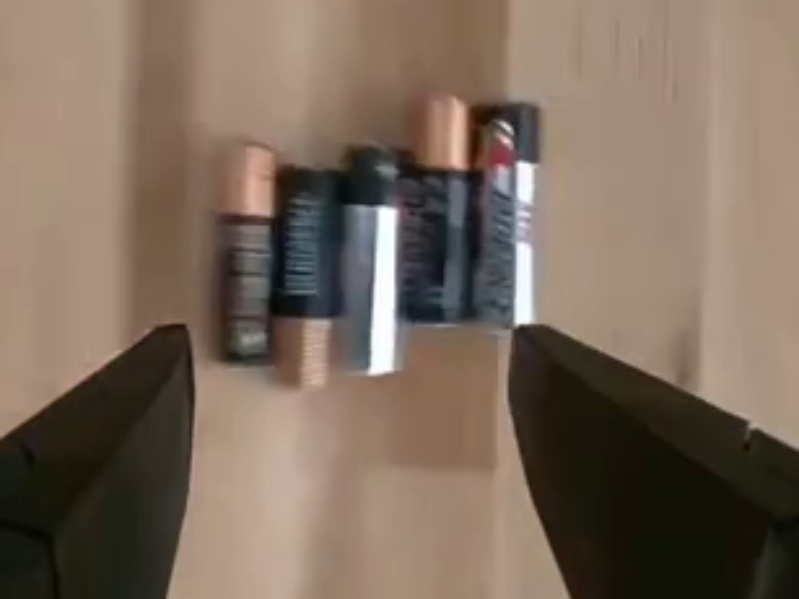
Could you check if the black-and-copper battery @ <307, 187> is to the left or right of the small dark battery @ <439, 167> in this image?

left

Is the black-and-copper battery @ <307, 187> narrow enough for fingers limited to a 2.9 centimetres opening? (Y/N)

Y

